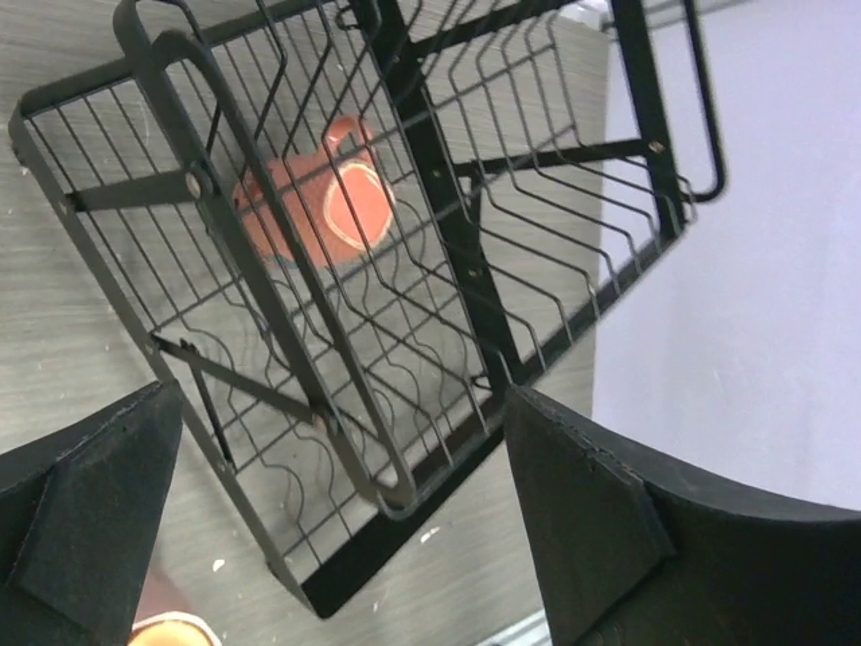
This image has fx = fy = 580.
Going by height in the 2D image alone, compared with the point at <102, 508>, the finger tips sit higher.
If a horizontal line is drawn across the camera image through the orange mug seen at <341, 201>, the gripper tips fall below it.
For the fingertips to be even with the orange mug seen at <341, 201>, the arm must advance 7.6 in.
